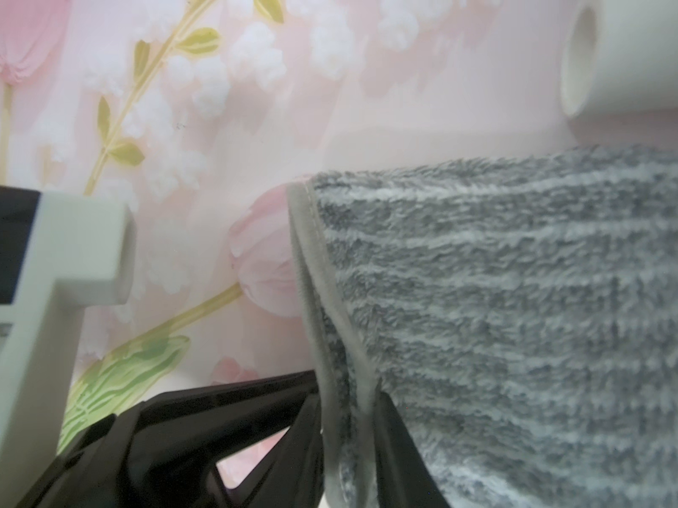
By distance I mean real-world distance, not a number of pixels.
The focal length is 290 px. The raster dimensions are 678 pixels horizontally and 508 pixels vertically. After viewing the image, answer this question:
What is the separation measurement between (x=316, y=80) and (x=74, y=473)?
15.8 centimetres

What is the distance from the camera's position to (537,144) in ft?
0.354

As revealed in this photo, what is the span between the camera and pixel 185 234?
17.0cm

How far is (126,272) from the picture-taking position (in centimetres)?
9.8

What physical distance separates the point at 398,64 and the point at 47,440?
182mm

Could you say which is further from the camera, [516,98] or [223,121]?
[223,121]

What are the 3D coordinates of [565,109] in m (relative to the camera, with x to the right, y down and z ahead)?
(0.082, -0.049, 0.100)

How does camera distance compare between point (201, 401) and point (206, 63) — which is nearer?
point (201, 401)

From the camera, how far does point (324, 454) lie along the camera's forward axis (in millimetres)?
109

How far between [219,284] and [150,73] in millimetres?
123

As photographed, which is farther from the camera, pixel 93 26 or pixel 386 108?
pixel 93 26

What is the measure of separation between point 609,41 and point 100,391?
315 mm

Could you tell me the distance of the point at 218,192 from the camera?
6.28 inches

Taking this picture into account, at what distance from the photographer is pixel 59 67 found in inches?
7.58

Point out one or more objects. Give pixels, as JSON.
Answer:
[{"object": "square dishcloth", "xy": [514, 316]}]

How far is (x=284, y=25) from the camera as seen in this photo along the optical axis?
0.138 m

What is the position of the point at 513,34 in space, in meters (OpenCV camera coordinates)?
(0.068, -0.080, 0.108)

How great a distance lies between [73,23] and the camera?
184 mm
